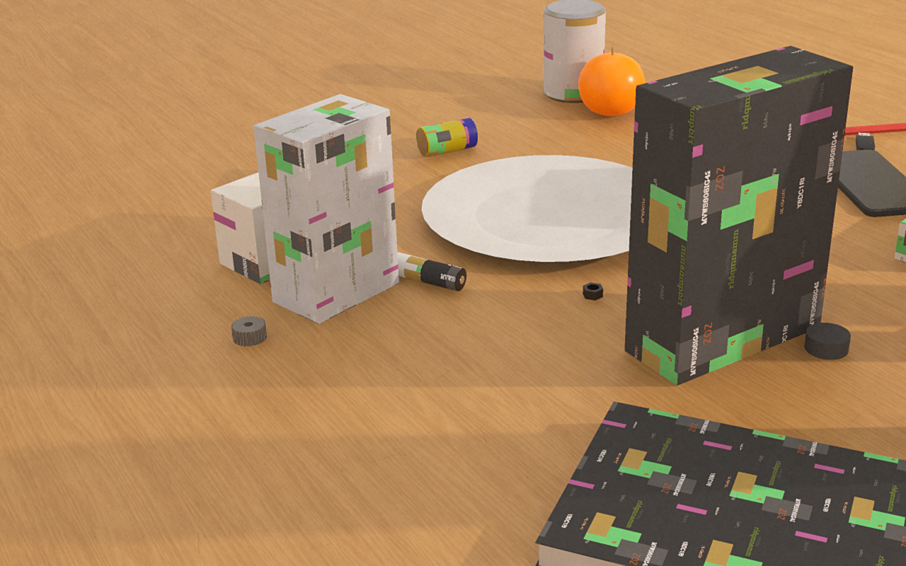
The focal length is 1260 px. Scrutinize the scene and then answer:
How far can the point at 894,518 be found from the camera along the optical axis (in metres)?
0.790

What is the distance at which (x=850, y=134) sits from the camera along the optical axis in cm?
141.3

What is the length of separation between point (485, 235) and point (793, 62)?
359 mm

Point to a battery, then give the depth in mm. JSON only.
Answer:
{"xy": [446, 137], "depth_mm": 1380}

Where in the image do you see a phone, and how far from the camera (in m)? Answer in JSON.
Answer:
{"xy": [873, 183], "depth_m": 1.275}

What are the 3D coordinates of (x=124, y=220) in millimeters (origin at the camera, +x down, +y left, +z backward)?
(-63, 330, -1266)

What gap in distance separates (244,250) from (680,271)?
16.23 inches

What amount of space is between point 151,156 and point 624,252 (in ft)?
1.861

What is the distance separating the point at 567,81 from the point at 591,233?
37.1cm

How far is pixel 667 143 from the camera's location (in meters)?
0.898

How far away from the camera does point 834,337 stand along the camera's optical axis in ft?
3.276

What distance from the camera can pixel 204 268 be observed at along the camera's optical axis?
3.827ft

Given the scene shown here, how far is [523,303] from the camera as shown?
109.1cm

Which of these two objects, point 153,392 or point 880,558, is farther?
point 153,392

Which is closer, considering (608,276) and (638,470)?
(638,470)

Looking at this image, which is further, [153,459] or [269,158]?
[269,158]

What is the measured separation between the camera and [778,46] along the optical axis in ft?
5.598

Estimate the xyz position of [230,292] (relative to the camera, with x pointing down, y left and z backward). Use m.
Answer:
(0.009, 0.199, -1.123)

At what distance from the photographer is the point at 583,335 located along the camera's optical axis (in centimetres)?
104.1
